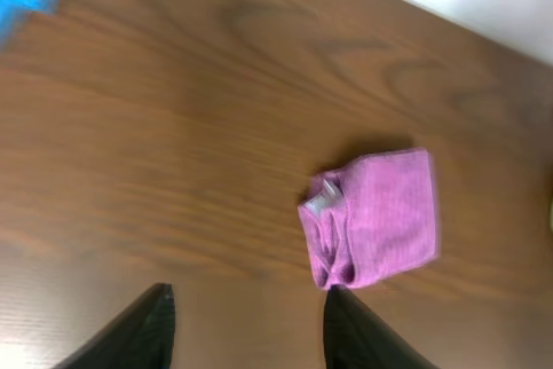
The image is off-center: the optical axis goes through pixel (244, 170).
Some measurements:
I'm trying to figure out where the small white tag is compared to the tips of the gripper fingers. Can you give me x, y, z in m? The axes follow the camera: x right, y down, z forward.
(0.081, -0.007, 0.268)
